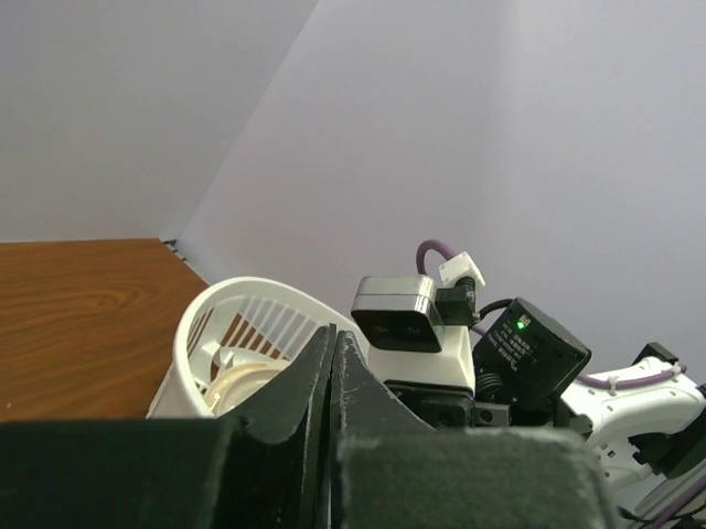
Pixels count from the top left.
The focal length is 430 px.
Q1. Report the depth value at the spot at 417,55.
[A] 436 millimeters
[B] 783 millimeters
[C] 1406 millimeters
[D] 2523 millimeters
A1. B

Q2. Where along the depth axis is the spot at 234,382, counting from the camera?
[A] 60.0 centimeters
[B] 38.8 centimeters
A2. A

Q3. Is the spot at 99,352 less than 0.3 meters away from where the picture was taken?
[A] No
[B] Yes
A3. A

